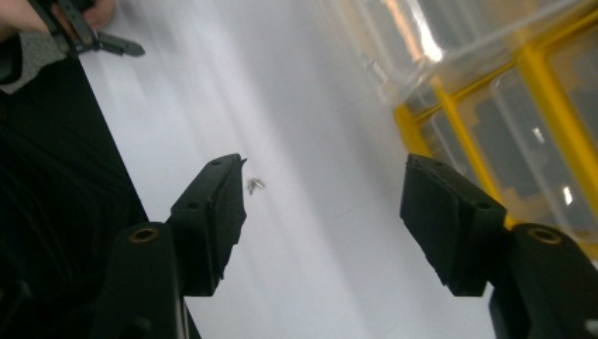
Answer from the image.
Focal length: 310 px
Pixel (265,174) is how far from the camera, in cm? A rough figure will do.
around 39cm

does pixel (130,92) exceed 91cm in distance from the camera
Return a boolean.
false

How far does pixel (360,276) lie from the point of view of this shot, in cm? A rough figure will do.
around 38cm

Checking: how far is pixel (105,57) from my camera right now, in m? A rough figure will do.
around 0.39m

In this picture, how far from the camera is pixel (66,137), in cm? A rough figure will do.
around 45cm

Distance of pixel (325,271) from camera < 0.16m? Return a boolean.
false

